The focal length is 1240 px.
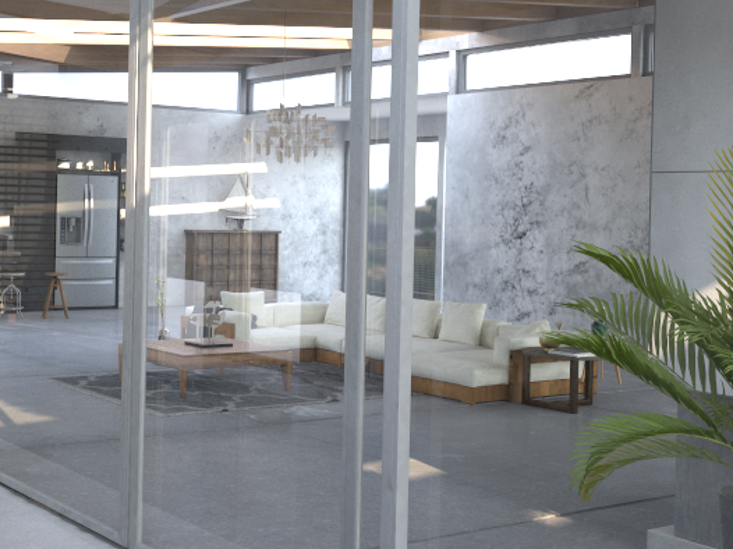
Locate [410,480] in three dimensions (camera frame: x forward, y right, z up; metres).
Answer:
(4.02, 0.14, -0.66)

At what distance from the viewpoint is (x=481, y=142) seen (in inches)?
147

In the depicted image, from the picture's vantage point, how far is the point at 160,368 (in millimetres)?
5172

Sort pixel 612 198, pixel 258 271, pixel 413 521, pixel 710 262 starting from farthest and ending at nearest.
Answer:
pixel 258 271, pixel 413 521, pixel 612 198, pixel 710 262

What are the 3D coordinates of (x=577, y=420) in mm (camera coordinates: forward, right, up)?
(3453, 577, -398)

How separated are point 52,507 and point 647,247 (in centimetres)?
380

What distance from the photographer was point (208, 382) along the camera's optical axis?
486 centimetres

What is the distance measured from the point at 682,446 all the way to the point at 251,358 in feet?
6.18

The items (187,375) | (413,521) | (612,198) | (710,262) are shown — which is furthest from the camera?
(187,375)

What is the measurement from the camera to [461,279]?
381cm

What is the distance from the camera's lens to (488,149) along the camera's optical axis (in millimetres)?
3713

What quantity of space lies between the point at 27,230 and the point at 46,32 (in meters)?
1.02

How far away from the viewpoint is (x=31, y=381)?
627cm

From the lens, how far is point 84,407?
5770mm

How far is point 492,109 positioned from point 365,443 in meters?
1.17

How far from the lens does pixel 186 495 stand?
5.01 metres

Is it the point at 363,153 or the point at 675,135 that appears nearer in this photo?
the point at 675,135

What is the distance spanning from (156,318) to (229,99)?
1047 millimetres

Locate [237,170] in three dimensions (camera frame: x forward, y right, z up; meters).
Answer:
(4.68, -0.49, 0.40)

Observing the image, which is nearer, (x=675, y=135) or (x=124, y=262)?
(x=675, y=135)

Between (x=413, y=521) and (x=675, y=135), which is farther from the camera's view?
(x=413, y=521)

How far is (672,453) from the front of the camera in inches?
126

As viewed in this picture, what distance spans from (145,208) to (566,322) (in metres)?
2.37
